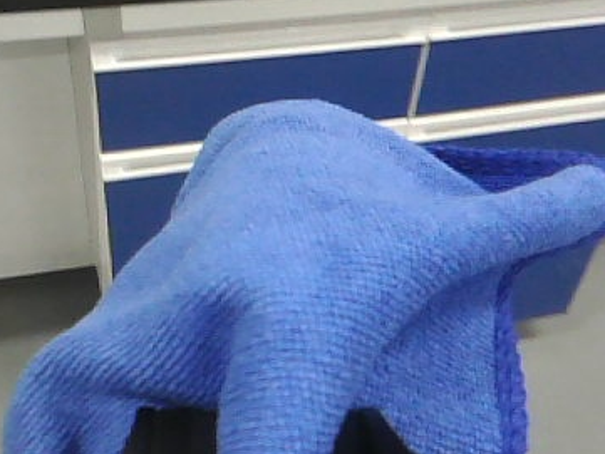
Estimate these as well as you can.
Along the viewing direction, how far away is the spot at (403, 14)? approximately 99.7 cm
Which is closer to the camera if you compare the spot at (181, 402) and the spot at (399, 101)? the spot at (181, 402)
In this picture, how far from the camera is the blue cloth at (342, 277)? approximately 10.6 cm
